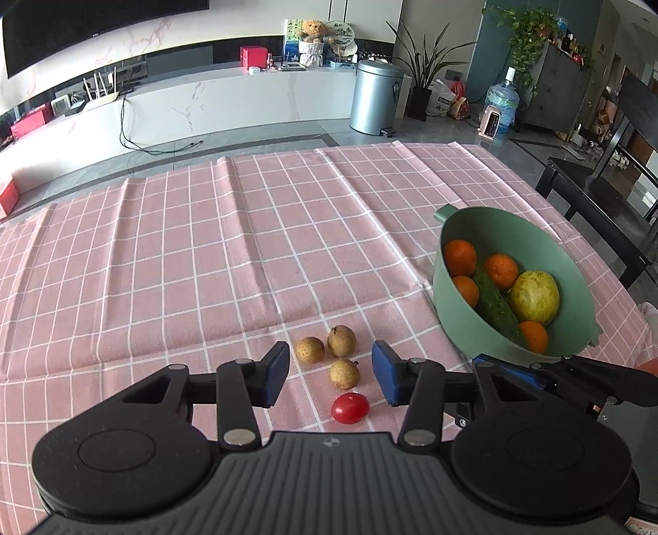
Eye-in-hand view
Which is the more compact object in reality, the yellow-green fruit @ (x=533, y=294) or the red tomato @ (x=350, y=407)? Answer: the red tomato
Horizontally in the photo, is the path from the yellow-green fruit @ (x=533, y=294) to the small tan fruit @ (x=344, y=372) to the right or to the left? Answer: left
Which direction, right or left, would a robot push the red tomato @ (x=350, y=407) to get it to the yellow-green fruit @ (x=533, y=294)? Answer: right
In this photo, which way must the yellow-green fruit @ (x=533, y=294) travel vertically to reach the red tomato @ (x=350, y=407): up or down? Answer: down
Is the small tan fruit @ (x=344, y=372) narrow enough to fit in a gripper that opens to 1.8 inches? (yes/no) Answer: yes
